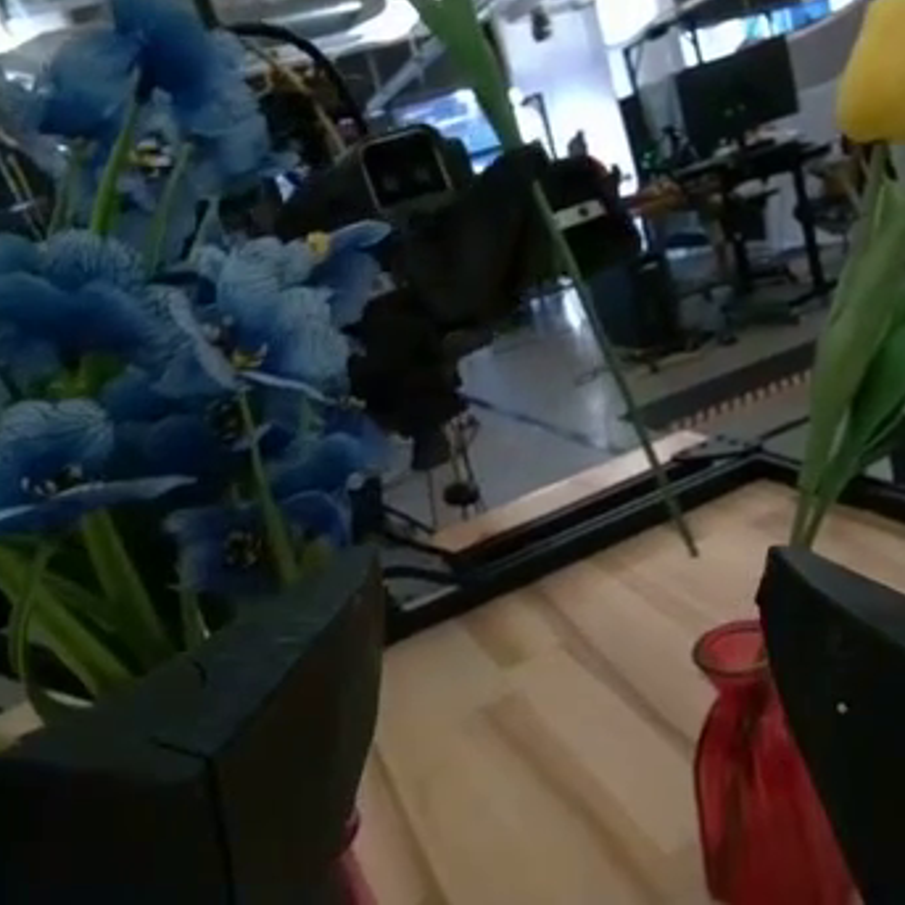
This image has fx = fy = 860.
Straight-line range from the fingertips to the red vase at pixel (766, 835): 26.2 centimeters.
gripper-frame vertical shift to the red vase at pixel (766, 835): Down by 19.6 centimeters.
